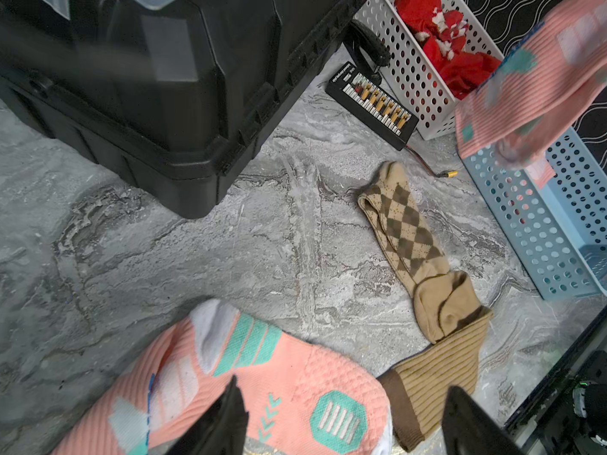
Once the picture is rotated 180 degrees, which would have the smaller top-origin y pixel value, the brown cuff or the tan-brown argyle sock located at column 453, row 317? the brown cuff
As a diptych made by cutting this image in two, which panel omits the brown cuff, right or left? left
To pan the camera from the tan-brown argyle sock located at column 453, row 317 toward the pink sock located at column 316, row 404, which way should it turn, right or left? left
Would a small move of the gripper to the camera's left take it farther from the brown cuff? yes
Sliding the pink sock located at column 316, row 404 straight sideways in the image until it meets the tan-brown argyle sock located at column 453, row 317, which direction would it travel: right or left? right
